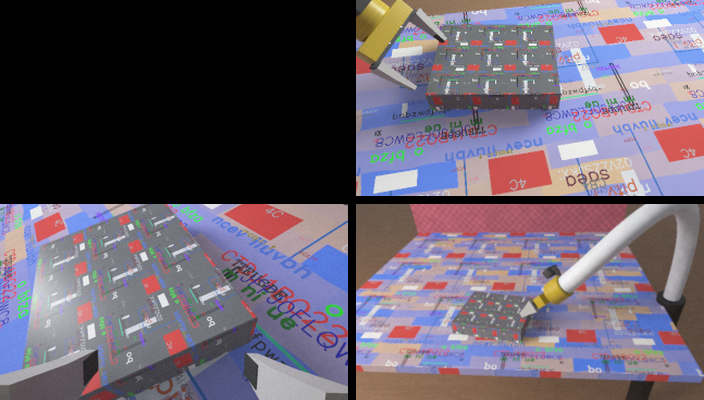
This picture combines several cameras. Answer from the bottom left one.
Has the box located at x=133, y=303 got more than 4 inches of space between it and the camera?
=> yes
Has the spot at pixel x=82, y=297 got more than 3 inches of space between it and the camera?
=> yes
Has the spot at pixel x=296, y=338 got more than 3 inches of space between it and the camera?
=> yes
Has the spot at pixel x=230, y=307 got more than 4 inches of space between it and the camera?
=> yes
